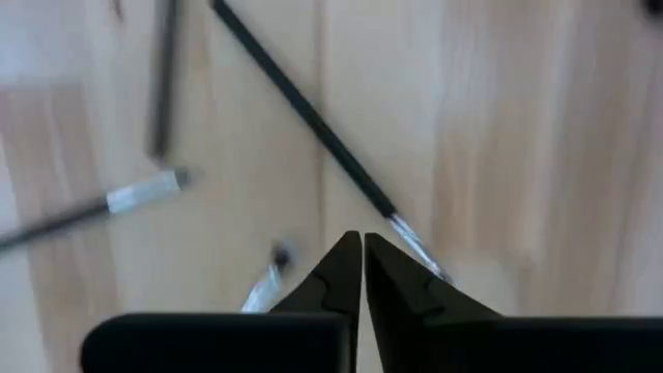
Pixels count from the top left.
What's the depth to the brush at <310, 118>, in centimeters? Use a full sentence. The distance from the camera to the brush at <310, 118> is 12.5 cm.
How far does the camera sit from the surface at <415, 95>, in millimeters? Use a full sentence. The surface at <415, 95> sits 124 mm from the camera.
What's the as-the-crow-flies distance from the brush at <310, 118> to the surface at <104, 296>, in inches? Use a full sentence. As the crow flies, the brush at <310, 118> to the surface at <104, 296> is 4.7 in.
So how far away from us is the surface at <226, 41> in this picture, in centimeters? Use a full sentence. The surface at <226, 41> sits 12.3 cm from the camera.
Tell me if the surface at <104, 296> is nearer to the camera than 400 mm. Yes
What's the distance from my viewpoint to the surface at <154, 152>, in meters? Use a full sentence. The surface at <154, 152> has a depth from the camera of 0.133 m.
